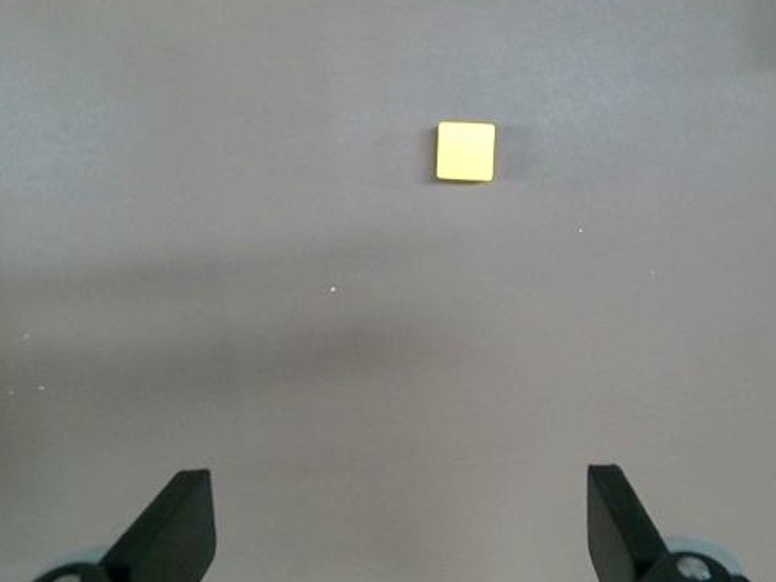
How wide do my fingers need to spread to hold the block? No need to be exact.
52 mm
